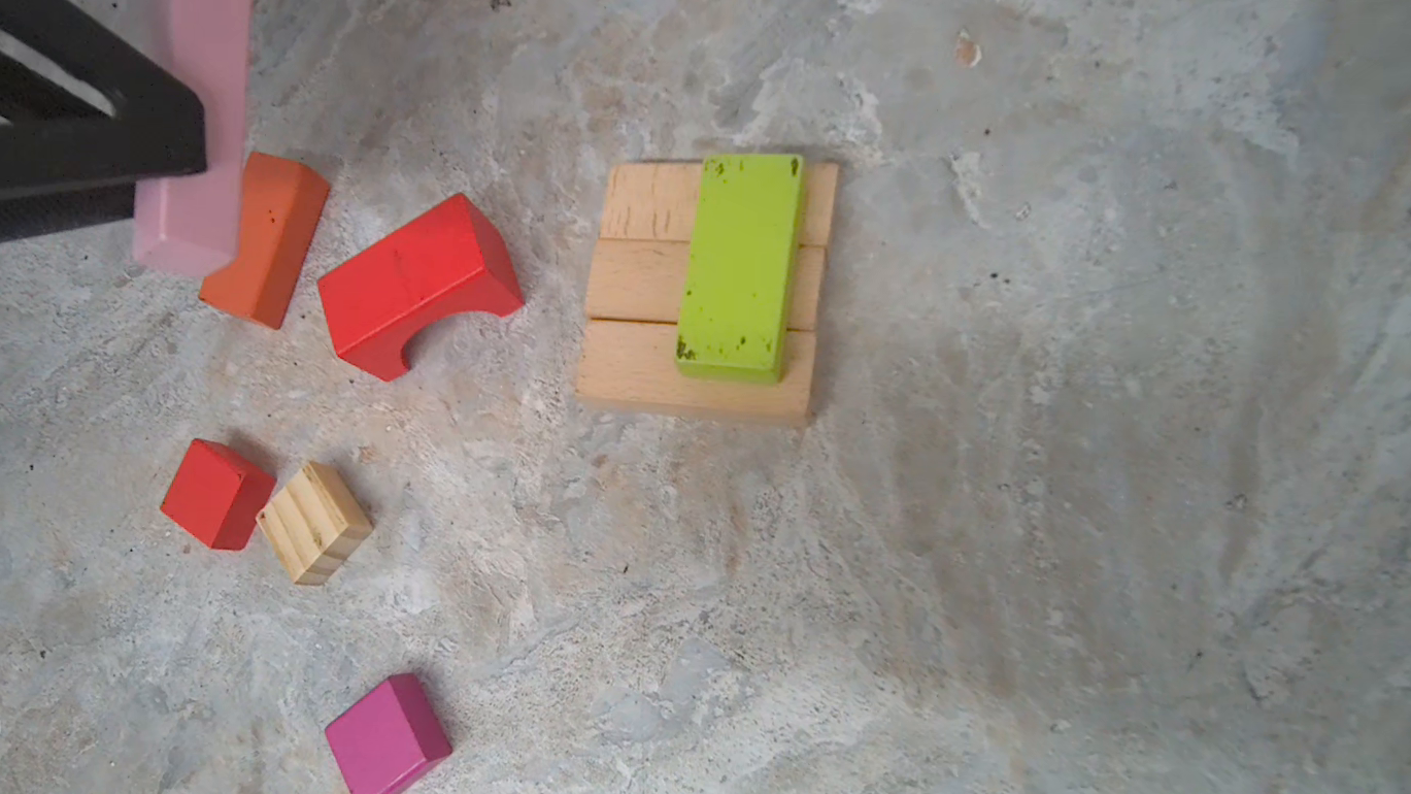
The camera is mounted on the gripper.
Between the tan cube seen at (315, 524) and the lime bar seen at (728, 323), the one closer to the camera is the lime bar.
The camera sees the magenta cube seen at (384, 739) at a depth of nine inches.
